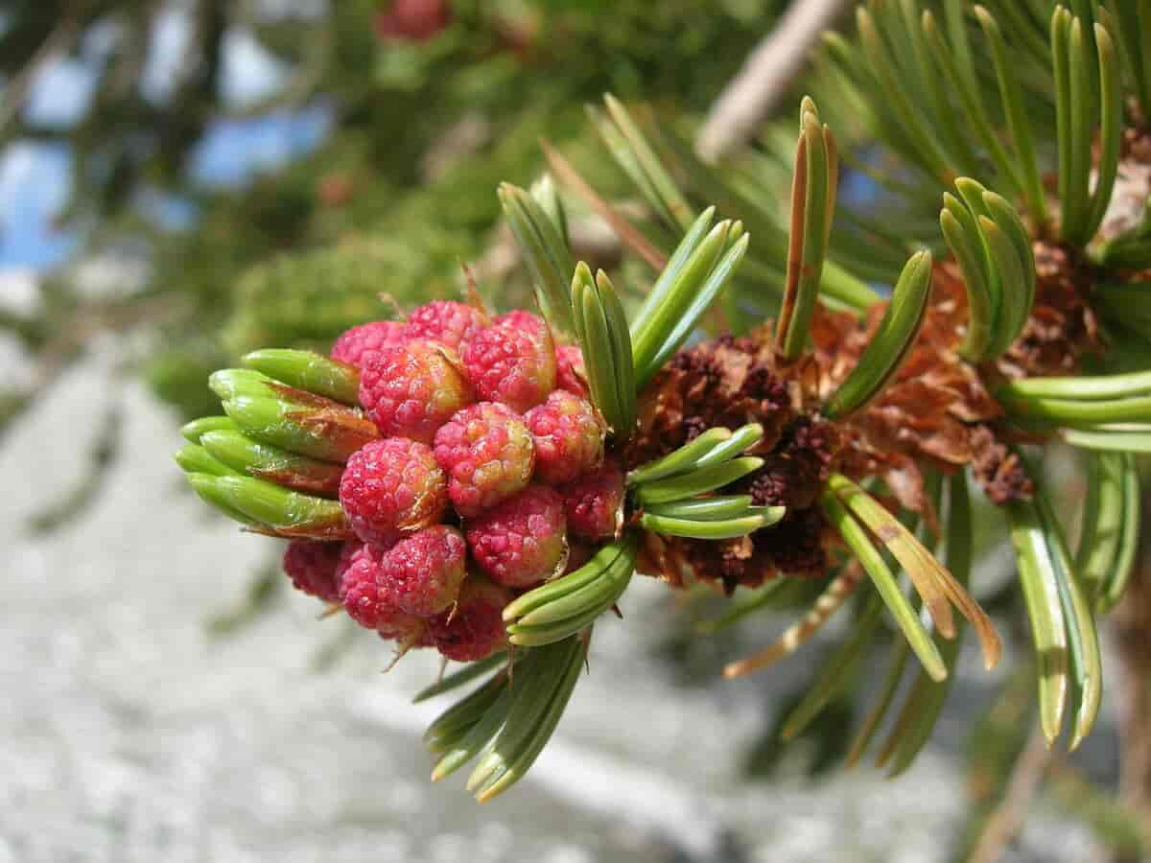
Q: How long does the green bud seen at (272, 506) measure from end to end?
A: About 0.6in, I think.
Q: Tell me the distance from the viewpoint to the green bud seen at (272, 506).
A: I'd estimate 4.4in.
